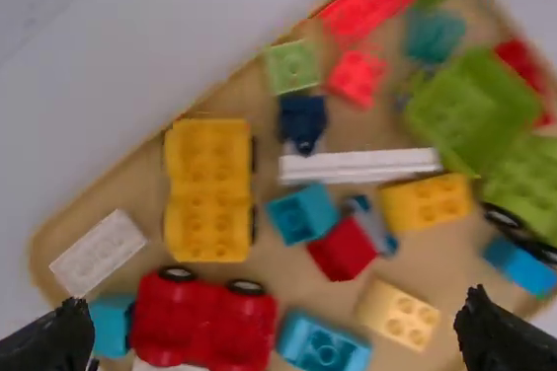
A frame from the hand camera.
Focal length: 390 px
<question>Looking at this picture, how long is the paler yellow block at pixel [397, 315] (inches)?</question>
<answer>~2.1 inches</answer>
<question>Looking at this picture, how long is the deep yellow block at pixel [426, 200] (inches)?</question>
<answer>~2.4 inches</answer>
<question>Depth to the paler yellow block at pixel [397, 315], please. Give it in inches.</question>
<answer>~10.4 inches</answer>
<question>Is the paler yellow block at pixel [397, 315]'s width under 2.4 inches?</question>
<answer>yes</answer>
<question>Measure the width of the deep yellow block at pixel [426, 200] from the image. Give it in inches.</question>
<answer>~1.3 inches</answer>
<question>What's the depth of the deep yellow block at pixel [426, 200] in this frame (inches)?</question>
<answer>~10.5 inches</answer>
<question>Distance between the teal block at pixel [325, 349] and the paler yellow block at pixel [397, 315] please
Give it in inches.</question>
<answer>~2.2 inches</answer>
